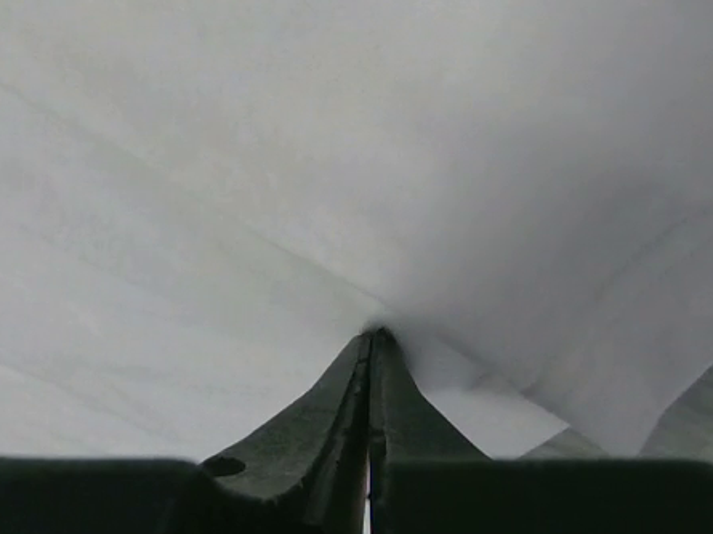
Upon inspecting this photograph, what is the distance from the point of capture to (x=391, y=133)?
0.362 feet

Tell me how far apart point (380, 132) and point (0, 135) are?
0.082 meters

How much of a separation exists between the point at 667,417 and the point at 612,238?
56 mm

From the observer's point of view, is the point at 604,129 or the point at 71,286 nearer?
the point at 604,129

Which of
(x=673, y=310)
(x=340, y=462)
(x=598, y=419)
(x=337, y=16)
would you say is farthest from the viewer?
(x=598, y=419)

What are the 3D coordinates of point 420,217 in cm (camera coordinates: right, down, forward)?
(1.2, -1.0, 12.1)

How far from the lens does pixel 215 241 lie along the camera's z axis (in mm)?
140

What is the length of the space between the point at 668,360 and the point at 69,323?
15.3 centimetres

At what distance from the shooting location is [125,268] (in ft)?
0.507

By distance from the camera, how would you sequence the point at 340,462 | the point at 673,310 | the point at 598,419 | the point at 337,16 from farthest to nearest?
the point at 598,419
the point at 673,310
the point at 337,16
the point at 340,462

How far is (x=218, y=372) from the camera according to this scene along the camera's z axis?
176mm

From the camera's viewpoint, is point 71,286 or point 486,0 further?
point 71,286

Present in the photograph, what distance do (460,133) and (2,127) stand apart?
9.4 centimetres

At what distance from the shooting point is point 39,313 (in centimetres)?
17.9

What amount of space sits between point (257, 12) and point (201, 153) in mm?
32

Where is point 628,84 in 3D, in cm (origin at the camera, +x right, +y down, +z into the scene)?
(4.1, -2.8, 9.3)

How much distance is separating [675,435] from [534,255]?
6.5 centimetres

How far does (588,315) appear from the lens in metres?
0.127

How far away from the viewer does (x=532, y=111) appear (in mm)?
101

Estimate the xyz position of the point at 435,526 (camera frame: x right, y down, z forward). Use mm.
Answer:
(4, 13, 32)

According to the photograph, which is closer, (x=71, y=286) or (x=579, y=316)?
(x=579, y=316)

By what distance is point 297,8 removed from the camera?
0.326 feet

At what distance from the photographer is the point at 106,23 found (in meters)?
0.109
